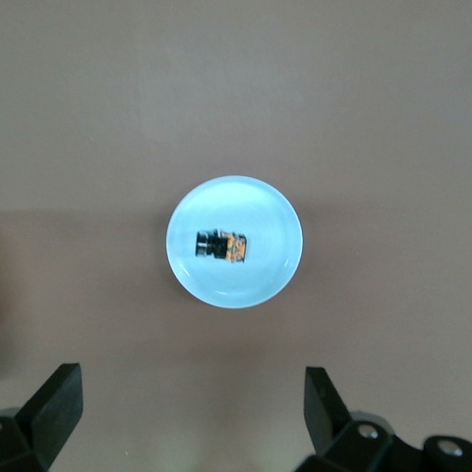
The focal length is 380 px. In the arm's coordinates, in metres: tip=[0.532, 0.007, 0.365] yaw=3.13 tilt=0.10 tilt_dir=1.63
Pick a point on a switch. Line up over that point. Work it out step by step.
Switch: at (221, 246)
Going straight down, the gripper lands at: (209, 224)
Offset right in the picture ≈ 0.017 m
Offset up in the picture ≈ -0.024 m
Picture right, in the arm's axes = (cos(yaw), sin(yaw)) = (cos(3.13), sin(3.13)) = (-1.000, 0.012)
Picture up, in the arm's axes = (-sin(yaw), cos(yaw)) = (-0.012, -1.000)
Move = offset right * picture right + offset up * picture up = 0.017 * (-1.000, 0.012) + (-0.024) * (-0.012, -1.000) = (-0.017, 0.024) m
Target = tip + move = (0.532, 0.007) + (-0.017, 0.024) = (0.515, 0.031) m
Length of the move = sqrt((-0.017)^2 + 0.024^2) = 0.029 m
Already lined up (within 0.02 m)? 0.029 >= 0.02, so no
